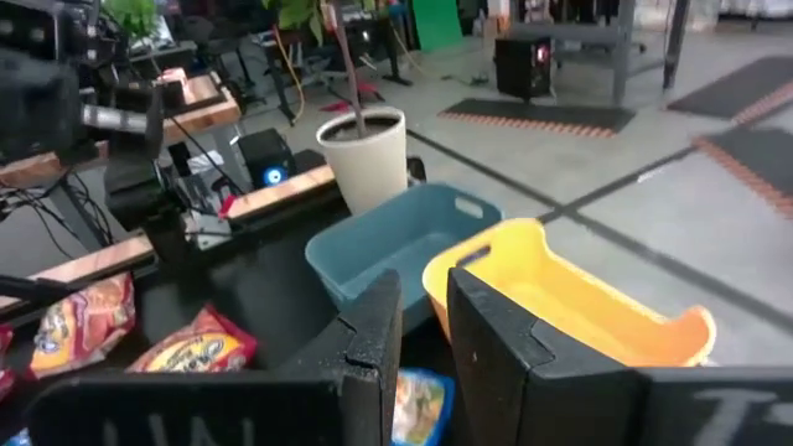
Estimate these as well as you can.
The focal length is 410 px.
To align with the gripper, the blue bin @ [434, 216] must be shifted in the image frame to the left.
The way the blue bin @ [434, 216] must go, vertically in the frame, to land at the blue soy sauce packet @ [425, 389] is down.
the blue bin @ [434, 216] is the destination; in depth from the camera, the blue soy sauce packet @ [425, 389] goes farther
